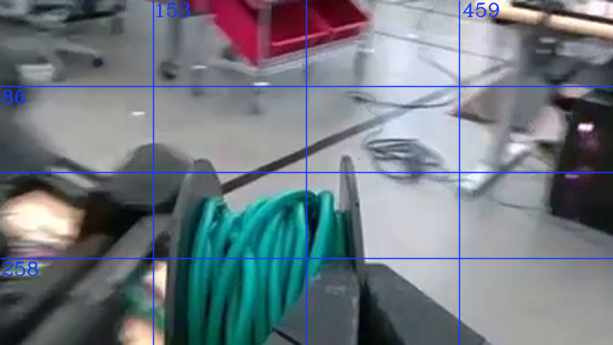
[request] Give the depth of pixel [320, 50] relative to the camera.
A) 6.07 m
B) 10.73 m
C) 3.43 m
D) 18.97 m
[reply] C
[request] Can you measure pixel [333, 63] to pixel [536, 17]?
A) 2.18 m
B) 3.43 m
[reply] A
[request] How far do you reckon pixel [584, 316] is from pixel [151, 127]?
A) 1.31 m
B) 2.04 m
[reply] B
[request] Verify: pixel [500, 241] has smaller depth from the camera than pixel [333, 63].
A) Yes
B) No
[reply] A
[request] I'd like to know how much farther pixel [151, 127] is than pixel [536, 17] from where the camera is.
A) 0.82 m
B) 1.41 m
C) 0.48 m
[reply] A
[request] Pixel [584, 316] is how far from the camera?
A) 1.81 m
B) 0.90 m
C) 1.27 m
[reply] A
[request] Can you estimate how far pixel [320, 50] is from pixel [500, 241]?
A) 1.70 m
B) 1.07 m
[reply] A
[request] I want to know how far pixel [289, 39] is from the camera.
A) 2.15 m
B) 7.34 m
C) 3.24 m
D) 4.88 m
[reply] C
